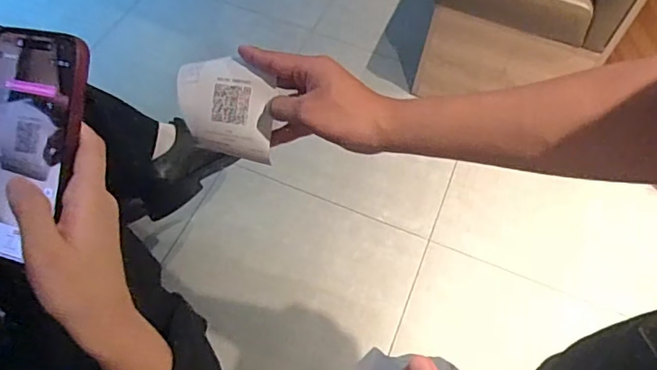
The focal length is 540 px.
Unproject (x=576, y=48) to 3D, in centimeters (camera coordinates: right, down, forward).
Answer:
(63.1, -34.6, 138.3)

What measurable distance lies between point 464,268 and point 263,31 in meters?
1.052

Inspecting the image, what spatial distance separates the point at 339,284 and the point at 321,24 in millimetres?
981

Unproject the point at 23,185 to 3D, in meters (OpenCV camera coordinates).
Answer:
(-0.176, 0.000, 0.314)

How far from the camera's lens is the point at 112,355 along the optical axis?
13.70 inches

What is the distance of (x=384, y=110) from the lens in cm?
44.6

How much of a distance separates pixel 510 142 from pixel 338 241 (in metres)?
1.093

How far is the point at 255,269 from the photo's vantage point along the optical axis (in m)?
1.391

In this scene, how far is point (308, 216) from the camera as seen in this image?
1.496 meters

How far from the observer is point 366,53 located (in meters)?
1.918

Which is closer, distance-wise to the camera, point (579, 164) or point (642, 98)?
point (642, 98)

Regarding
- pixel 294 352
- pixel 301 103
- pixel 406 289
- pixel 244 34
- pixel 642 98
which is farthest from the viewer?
pixel 244 34

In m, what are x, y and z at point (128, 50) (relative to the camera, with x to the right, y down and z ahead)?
(-0.647, -0.436, 1.762)

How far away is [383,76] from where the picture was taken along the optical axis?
1810mm

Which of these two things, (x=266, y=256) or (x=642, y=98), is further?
(x=266, y=256)

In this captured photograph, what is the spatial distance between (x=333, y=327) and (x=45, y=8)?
1566 mm

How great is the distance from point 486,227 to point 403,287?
29.1cm

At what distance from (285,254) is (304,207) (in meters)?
0.148

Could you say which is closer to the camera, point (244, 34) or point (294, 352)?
point (294, 352)

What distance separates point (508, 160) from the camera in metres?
0.412

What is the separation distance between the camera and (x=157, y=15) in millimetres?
1874

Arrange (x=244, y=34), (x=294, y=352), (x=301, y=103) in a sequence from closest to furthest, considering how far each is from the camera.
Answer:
(x=301, y=103)
(x=294, y=352)
(x=244, y=34)

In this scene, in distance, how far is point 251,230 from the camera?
1447 millimetres
